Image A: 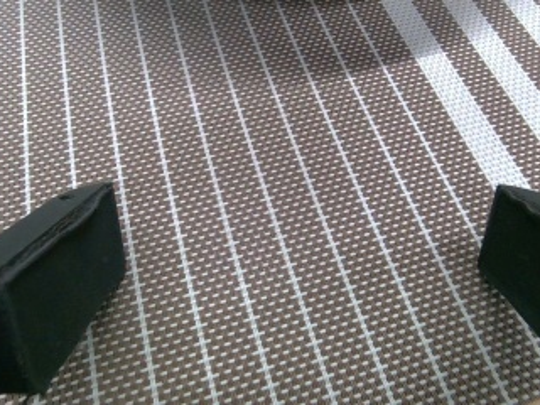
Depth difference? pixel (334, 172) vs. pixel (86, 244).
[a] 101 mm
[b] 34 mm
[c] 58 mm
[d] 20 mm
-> b
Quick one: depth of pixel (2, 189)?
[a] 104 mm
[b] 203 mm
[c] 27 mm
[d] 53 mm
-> a
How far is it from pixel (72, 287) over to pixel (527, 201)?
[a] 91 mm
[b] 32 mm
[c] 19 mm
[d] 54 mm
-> a
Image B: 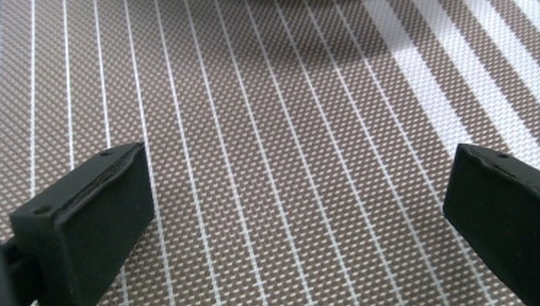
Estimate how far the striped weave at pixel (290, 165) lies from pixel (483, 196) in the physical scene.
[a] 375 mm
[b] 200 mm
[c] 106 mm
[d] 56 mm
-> d
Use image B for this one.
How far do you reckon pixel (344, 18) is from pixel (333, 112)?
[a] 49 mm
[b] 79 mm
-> a
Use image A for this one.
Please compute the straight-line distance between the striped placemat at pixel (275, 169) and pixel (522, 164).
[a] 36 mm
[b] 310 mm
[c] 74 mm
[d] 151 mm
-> c
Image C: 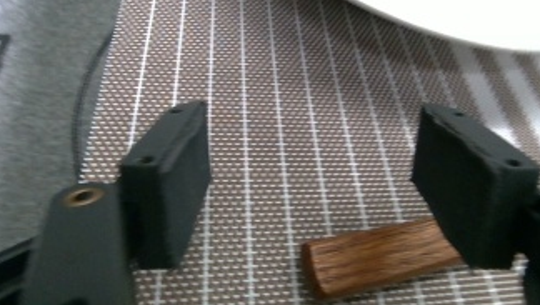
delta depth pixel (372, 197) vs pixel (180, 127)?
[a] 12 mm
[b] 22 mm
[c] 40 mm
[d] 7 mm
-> c
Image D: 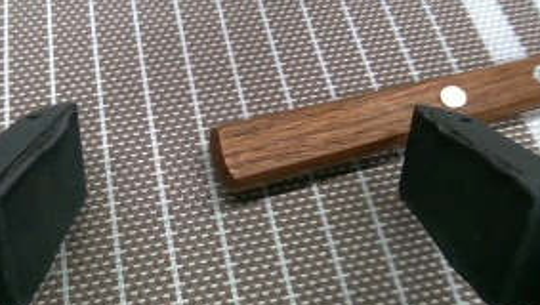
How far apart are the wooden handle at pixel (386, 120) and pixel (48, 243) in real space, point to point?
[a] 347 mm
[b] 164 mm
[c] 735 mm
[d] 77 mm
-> d
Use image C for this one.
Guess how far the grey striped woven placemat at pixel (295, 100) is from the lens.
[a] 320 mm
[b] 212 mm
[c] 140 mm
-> c
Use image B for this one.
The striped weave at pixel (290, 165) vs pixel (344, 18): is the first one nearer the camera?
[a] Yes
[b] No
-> a
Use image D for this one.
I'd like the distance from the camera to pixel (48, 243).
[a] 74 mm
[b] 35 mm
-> a
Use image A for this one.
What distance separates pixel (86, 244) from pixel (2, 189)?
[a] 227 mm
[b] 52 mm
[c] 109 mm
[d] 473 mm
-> b
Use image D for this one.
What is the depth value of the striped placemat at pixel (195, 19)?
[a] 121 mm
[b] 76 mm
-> a
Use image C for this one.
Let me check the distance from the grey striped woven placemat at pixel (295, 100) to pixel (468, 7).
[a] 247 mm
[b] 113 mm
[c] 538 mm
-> b
